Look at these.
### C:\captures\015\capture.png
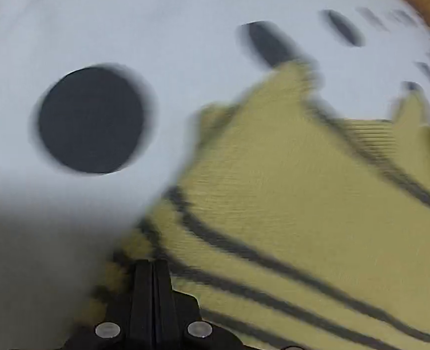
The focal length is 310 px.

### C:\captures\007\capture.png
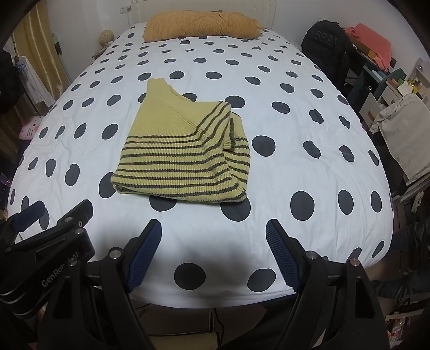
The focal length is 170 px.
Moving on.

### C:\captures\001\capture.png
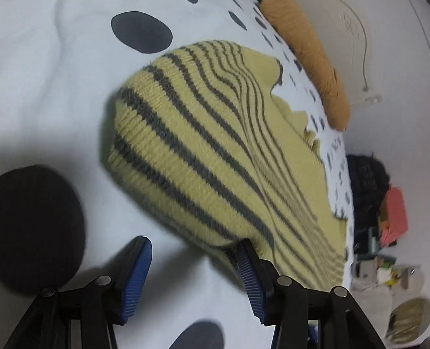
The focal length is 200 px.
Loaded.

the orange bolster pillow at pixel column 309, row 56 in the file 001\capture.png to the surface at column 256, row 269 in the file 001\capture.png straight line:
106 cm
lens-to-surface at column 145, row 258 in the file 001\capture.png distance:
8 cm
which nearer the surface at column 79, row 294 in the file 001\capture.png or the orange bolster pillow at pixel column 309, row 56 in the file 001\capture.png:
the surface at column 79, row 294 in the file 001\capture.png
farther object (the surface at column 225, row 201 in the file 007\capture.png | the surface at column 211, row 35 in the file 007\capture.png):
the surface at column 211, row 35 in the file 007\capture.png
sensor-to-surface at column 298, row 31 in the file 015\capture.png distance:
22 cm
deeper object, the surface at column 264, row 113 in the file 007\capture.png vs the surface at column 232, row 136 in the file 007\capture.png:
the surface at column 264, row 113 in the file 007\capture.png
